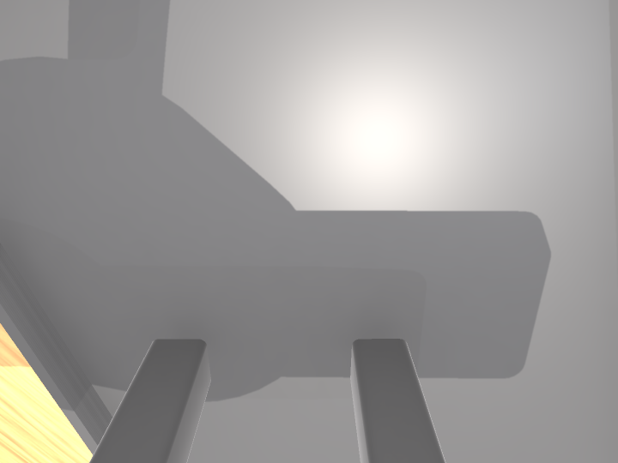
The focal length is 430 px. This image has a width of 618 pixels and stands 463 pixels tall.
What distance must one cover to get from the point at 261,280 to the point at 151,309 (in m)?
0.03

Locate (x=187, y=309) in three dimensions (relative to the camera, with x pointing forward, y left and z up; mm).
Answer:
(109, 31, -20)

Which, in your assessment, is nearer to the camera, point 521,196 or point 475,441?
point 521,196

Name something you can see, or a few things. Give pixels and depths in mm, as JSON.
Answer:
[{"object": "tray", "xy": [318, 213], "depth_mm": 98}]

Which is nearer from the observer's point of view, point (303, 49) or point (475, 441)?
point (303, 49)

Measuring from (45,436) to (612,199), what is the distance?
16.9cm

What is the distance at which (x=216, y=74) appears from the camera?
0.09m

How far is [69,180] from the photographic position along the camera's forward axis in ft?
0.32

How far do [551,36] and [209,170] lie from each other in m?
0.07

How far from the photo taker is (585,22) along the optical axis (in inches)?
3.24

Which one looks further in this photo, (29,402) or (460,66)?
(29,402)

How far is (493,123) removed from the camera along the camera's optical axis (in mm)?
90

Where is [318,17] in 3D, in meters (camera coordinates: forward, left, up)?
(0.083, -0.002, 0.041)

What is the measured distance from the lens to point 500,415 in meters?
0.12

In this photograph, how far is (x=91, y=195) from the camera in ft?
0.32

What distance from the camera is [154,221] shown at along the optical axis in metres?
0.10

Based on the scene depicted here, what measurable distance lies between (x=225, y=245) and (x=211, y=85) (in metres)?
0.04

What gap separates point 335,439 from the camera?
0.13m
